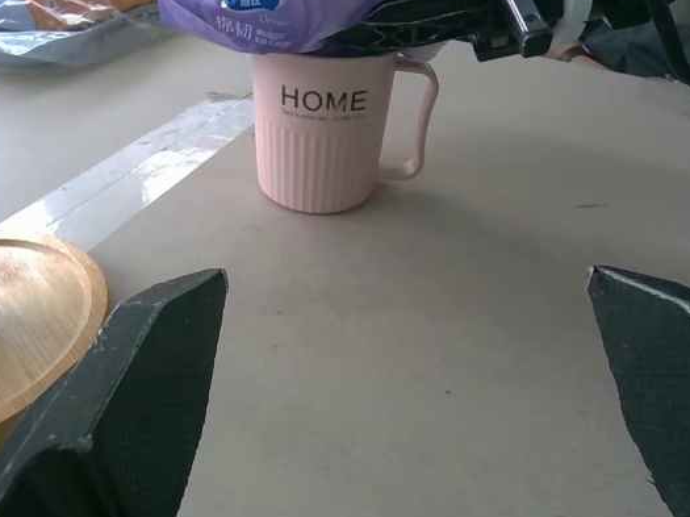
[request] distance camera the spot at column 371, row 341
(in centimetres)
[reply] 24.4 cm
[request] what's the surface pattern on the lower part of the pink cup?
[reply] It has vertical ribs or grooves.
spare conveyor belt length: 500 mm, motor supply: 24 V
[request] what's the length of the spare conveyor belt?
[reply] 500 mm
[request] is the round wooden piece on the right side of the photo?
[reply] No, it's at the left edge.
[request] What distance separates the mug seen at column 321, row 133 from the spot at column 393, row 66? (in centimetres)
[reply] 5.4 cm
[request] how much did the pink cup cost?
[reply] I can't tell its price from a photo.
